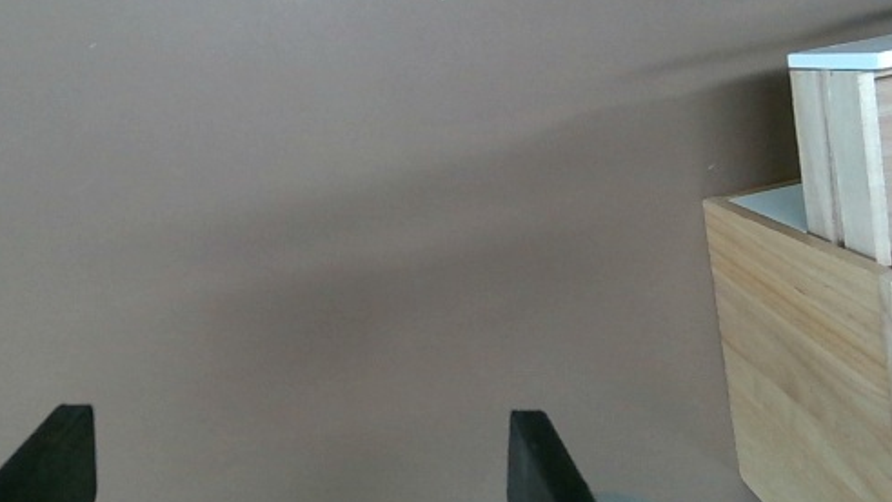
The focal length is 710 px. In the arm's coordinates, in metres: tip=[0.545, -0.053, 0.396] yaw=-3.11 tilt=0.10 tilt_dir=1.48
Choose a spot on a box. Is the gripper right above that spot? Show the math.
Box: pixel (822, 326)
Spot straight below the gripper: (341, 143)
Offset right in the image ≈ 0.306 m
Offset up in the image ≈ -0.103 m
Image right, in the arm's axes = (cos(yaw), sin(yaw)) = (cos(-3.11), sin(-3.11)) = (-1.000, -0.032)
Image up, in the arm's axes = (-sin(yaw), cos(yaw)) = (0.032, -1.000)
Move = offset right × image right + offset up × image up = 0.306 × (-1.000, -0.032) + (-0.103) × (0.032, -1.000) = (-0.309, 0.093) m
New position = tip + move = (0.545, -0.053) + (-0.309, 0.093) = (0.236, 0.040) m
Length of the move = √((-0.309)² + 0.093²) = 0.323 m
Lined up (within 0.02 m)? 0.323 ≥ 0.02, so no
